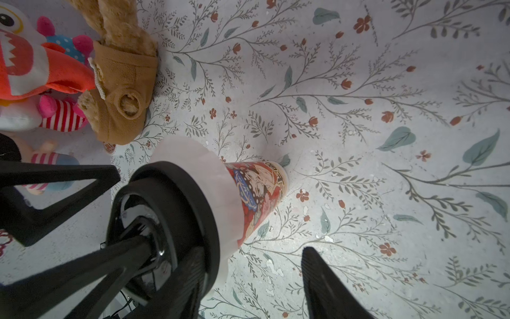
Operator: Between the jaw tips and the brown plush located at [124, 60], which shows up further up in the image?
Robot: the brown plush located at [124, 60]
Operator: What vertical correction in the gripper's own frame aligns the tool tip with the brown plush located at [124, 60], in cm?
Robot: 8.8 cm up
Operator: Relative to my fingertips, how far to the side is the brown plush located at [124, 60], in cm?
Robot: 23.4 cm to the left
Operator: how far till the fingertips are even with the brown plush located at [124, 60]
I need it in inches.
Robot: 11.6 in
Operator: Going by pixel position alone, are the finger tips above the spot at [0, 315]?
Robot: yes
